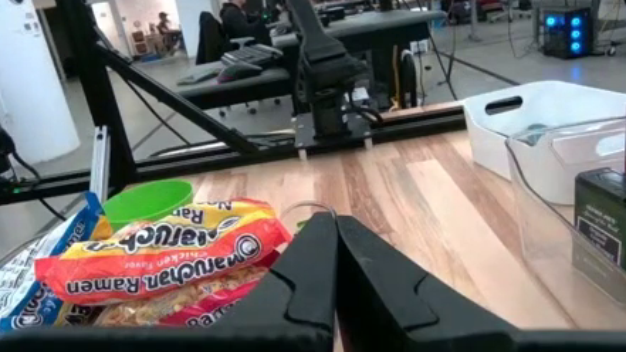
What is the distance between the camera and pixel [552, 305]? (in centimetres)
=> around 35.7 cm
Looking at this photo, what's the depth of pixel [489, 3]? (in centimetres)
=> around 520.3 cm
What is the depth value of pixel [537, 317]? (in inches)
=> around 13.8 in
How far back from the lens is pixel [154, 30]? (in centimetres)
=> around 487.4 cm
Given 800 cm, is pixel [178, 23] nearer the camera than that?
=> yes
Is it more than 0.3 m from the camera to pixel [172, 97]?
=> yes
